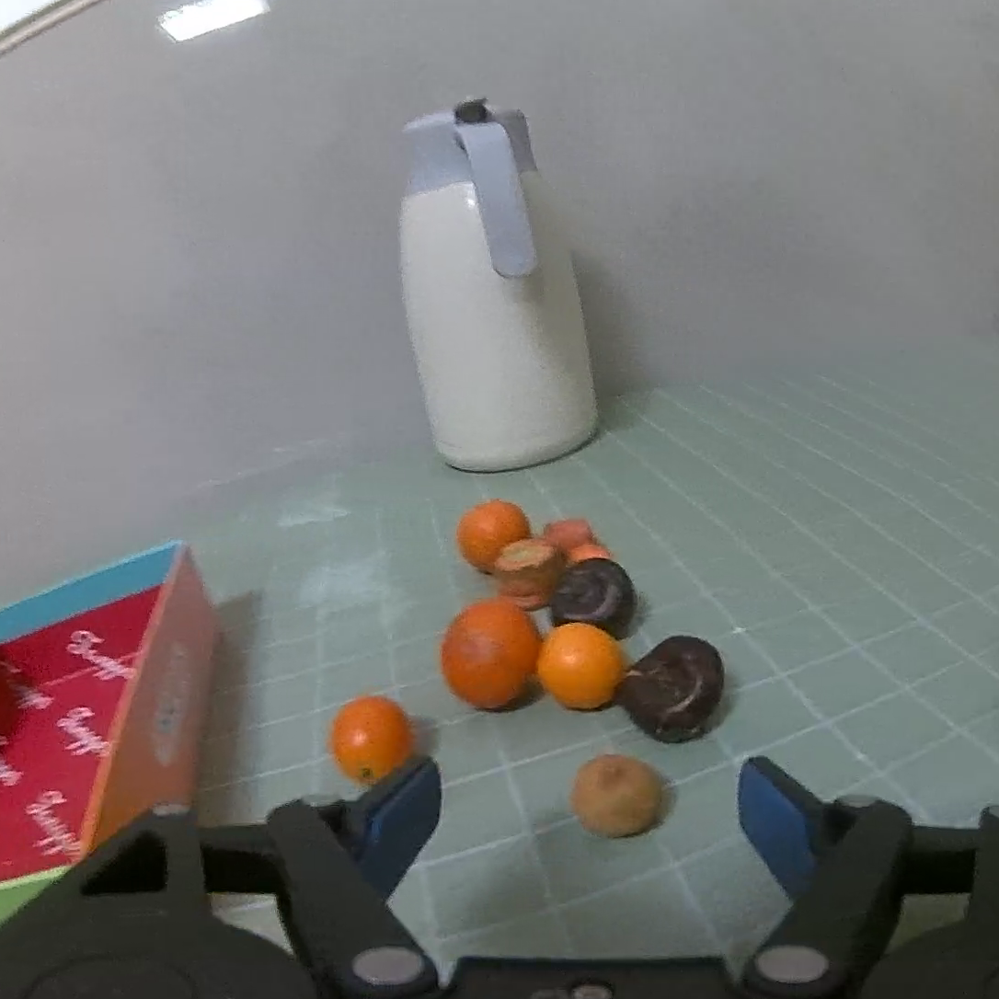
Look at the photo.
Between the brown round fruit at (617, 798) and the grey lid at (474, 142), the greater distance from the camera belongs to the grey lid.
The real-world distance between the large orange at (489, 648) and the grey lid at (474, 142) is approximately 31.4 cm.
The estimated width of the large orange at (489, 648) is 3.7 cm.
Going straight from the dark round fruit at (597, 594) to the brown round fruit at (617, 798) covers 11.1 cm.
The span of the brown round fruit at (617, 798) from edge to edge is 2.8 cm.
